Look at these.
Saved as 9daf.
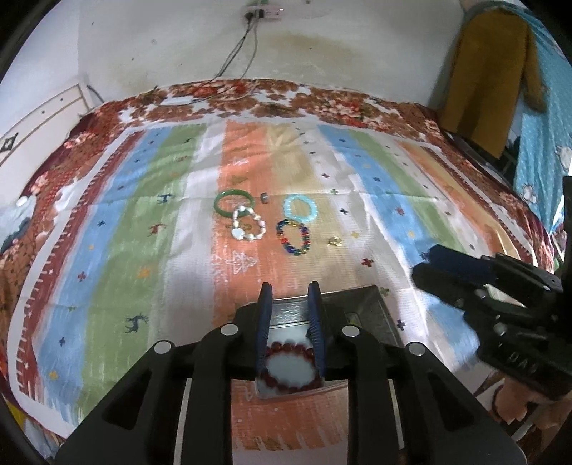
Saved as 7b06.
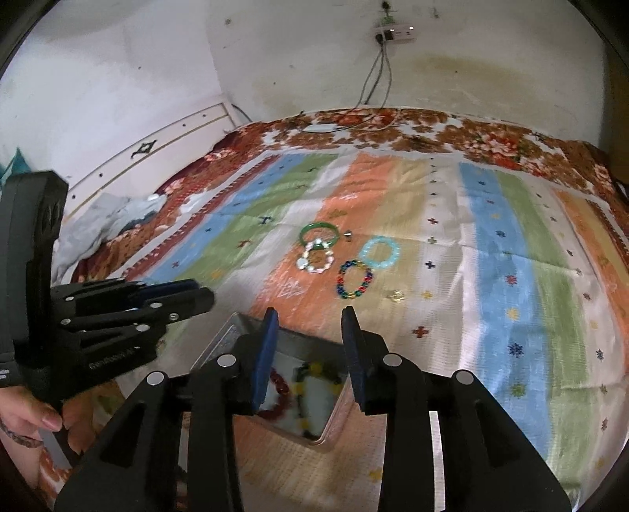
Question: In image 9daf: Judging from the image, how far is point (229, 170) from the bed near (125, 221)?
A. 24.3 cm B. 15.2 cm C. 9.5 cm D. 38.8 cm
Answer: A

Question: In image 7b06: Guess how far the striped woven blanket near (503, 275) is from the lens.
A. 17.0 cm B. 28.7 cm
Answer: B

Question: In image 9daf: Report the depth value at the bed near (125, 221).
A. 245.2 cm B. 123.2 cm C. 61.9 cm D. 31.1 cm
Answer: D

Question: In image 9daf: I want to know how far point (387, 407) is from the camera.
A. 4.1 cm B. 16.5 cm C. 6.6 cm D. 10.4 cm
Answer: A

